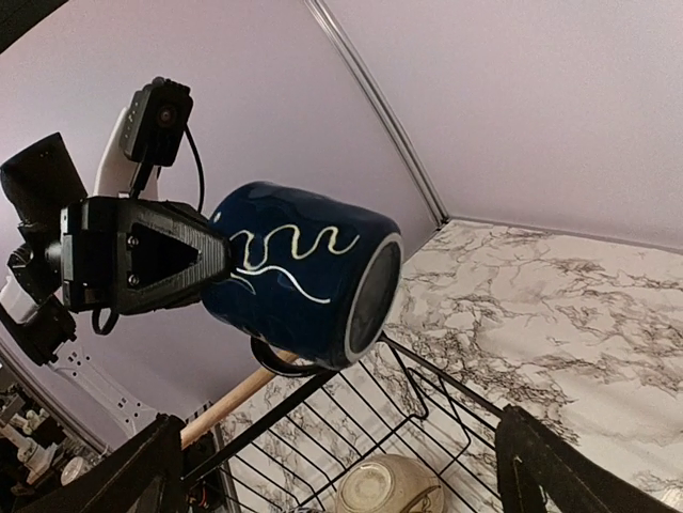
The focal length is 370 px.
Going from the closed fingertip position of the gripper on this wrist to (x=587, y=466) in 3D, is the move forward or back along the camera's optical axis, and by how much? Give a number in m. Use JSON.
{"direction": "back", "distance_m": 0.037}

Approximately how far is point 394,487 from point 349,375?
31.3 cm

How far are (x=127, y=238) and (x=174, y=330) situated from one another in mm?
613

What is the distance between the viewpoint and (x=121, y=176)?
20.5 centimetres

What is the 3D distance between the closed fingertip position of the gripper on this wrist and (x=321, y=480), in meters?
0.435

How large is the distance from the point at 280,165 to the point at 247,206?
1.994 feet

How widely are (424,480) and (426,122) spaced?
0.679 meters

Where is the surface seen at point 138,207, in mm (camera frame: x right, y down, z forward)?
(-105, -25, 179)

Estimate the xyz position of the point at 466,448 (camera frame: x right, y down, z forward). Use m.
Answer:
(0.156, 0.226, 0.370)

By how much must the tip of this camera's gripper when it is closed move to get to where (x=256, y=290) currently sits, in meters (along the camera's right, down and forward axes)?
(-0.036, -0.035, 0.074)

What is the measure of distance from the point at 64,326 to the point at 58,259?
0.995 feet

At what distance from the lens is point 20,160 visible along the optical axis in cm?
18.9

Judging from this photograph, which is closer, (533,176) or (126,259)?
(126,259)

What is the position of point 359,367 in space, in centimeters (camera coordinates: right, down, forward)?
(4.5, 19.3, 60.9)

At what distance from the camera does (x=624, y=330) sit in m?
0.352

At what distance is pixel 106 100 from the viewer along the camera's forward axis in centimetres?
59.5

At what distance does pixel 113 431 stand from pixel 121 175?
768 mm

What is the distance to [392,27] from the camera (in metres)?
0.619

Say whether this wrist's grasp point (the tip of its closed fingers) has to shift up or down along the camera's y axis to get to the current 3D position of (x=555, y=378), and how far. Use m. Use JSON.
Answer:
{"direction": "down", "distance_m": 0.098}

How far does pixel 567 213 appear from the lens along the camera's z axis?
56.0cm

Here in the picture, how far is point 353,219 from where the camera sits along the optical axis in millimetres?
168

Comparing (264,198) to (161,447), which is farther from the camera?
(264,198)

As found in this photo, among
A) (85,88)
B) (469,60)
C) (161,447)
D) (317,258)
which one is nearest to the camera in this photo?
(161,447)

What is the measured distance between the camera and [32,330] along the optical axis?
39.9cm

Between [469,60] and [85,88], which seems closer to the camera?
[469,60]

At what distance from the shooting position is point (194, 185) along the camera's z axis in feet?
2.279

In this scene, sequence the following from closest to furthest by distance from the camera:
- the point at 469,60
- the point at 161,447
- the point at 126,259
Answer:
the point at 161,447, the point at 126,259, the point at 469,60
